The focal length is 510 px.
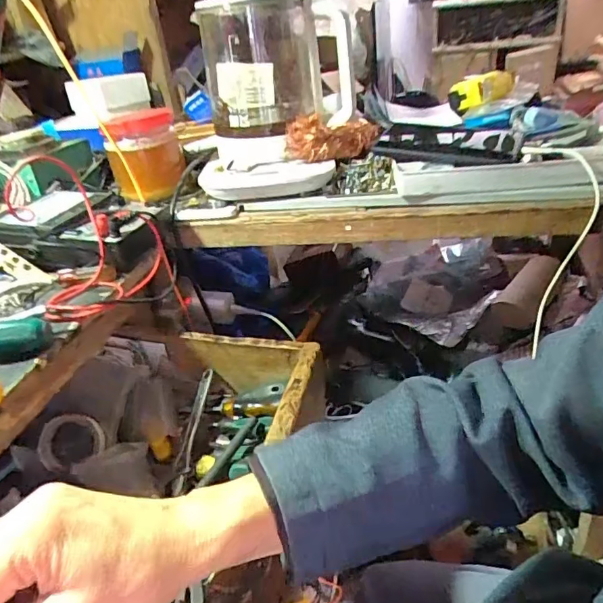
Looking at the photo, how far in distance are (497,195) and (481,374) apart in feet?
0.815

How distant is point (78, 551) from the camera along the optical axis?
0.843ft

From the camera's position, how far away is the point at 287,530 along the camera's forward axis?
0.299 meters

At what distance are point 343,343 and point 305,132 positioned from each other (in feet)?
1.278

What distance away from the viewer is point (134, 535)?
0.892 ft

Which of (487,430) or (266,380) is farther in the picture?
(266,380)

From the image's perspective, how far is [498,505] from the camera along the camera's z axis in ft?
1.183

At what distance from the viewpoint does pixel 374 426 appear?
0.348 m

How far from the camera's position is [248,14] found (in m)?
0.593

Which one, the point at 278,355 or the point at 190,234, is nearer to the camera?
the point at 278,355

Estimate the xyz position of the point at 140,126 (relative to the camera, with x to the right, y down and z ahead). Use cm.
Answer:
(-19.7, -21.5, 62.2)

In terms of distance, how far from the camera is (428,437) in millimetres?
346

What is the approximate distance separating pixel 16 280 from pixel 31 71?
678 millimetres

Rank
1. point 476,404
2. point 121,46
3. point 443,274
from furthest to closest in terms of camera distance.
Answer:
1. point 121,46
2. point 443,274
3. point 476,404

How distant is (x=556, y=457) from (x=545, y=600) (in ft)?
0.788

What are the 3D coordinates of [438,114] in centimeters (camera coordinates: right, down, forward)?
(19.7, -26.9, 72.9)

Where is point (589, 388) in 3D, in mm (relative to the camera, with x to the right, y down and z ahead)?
(164, 49, 288)

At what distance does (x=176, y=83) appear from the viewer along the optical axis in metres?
1.101

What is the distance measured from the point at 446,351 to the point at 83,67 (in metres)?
0.850

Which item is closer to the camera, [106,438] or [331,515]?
[331,515]

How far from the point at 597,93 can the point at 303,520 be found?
8.710 feet

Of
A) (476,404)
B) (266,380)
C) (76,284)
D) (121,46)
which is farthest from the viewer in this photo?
(121,46)

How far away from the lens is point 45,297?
20.36 inches
